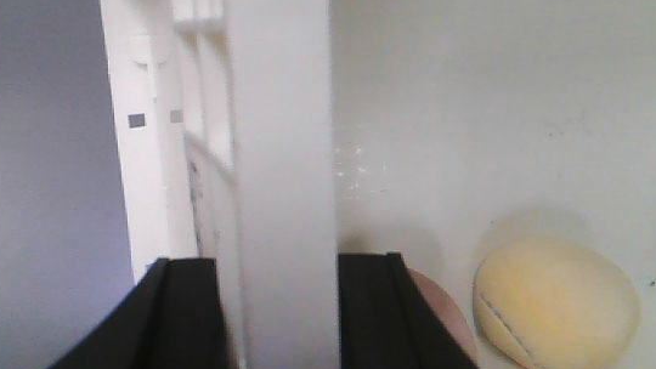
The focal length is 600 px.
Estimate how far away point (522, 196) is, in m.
0.36
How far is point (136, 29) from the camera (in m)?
0.27
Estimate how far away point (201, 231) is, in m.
0.14
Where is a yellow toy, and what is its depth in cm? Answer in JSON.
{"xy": [559, 305], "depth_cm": 30.4}
